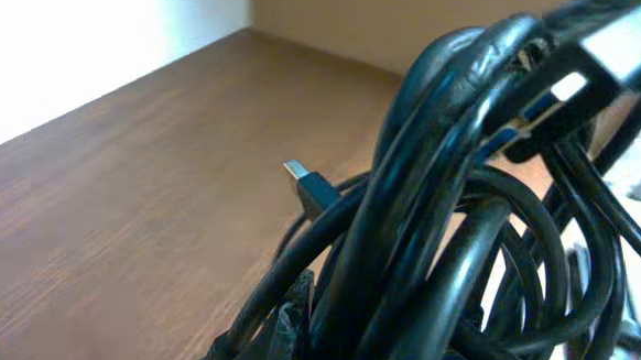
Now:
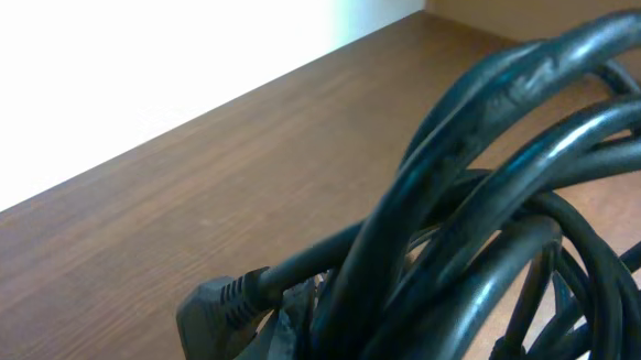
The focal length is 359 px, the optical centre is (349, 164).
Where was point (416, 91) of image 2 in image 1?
[246, 109]
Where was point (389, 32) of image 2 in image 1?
[214, 50]
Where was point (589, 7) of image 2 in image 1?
[389, 26]
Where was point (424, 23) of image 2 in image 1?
[250, 40]
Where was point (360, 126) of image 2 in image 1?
[187, 150]
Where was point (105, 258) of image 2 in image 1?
out of view
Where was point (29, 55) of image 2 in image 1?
out of view
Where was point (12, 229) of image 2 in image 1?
out of view
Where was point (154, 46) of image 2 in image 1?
out of view
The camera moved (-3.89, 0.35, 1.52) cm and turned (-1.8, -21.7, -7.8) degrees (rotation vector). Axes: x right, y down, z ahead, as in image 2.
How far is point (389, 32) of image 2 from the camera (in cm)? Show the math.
Same point in image 1: (214, 50)
Lens distortion: small
Corrected for the turn = (214, 50) rotated by (1.8, 21.7, 7.8) degrees = (371, 37)
Disparity in x = 371 - 389 = -18 px
Pixels from centre = 371 - 349 = 22 px
Depth = (focal length · move right - pixels from centre · move ahead) / disparity = (359 · (-3.89) - 22 · 1.52) / (-18) = (-1396.51 - 33.44) / (-18) = -1429.95 / (-18) = 79.4 cm
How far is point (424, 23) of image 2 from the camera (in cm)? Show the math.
Same point in image 1: (250, 40)
Lens distortion: small
Corrected for the turn = (250, 40) rotated by (1.8, 21.7, 7.8) degrees = (406, 27)
Disparity in x = 406 - 424 = -18 px
Pixels from centre = 406 - 349 = 57 px
Depth = (focal length · move right - pixels from centre · move ahead) / disparity = (359 · (-3.89) - 57 · 1.52) / (-18) = (-1396.51 - 86.64) / (-18) = -1483.15 / (-18) = 82.4 cm
